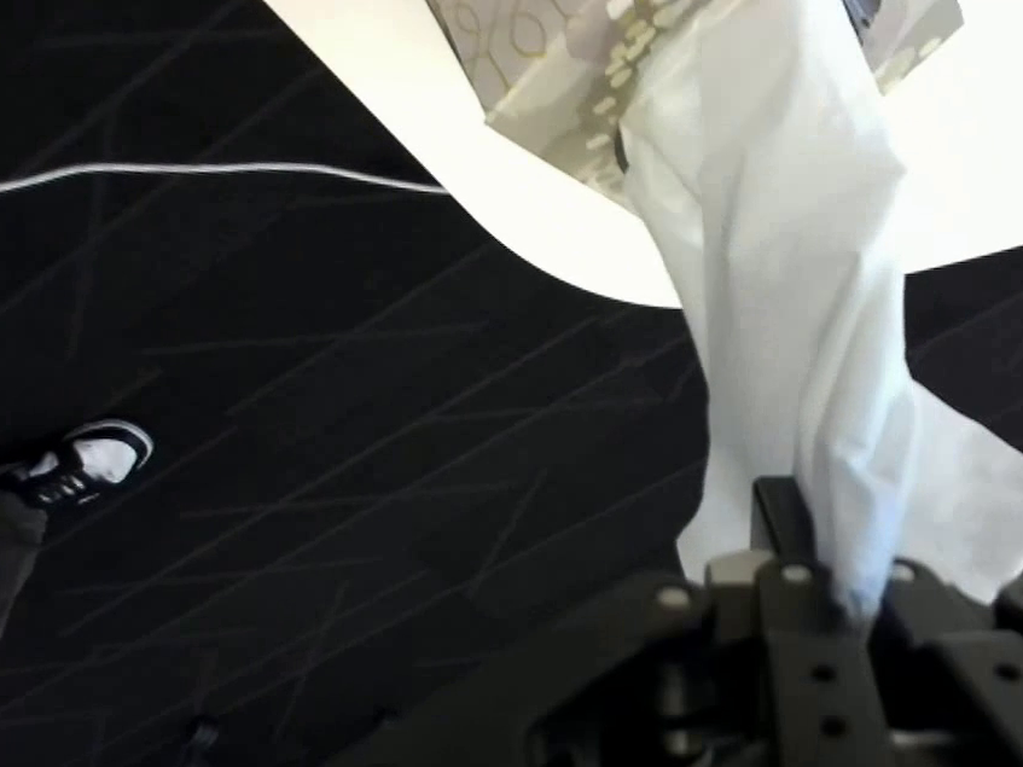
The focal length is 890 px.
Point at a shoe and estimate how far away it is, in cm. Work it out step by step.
Location: (100, 454)
Endpoints: (59, 444), (88, 502)
Size in pixels = √((88 − 59)² + (502 − 444)²) = 65 px
Physical size ≈ 10.1 cm
Depth = focal length × physical size / size in pixels = 890 × 10.1 / 65 = 138.3 cm
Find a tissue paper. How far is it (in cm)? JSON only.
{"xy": [794, 346], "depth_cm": 16.0}
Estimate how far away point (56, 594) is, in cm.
166.5
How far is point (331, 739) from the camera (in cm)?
210.5
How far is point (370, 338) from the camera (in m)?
1.381
